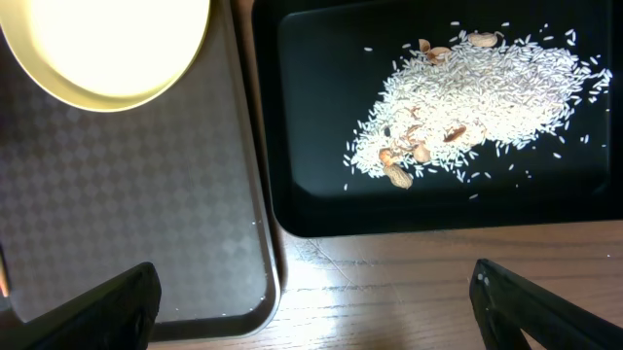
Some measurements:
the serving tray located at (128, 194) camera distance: 11.5 in
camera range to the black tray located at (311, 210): 10.8 in
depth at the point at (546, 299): 2.7 in
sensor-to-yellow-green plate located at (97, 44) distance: 10.8 in
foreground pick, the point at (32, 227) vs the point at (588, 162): the point at (588, 162)
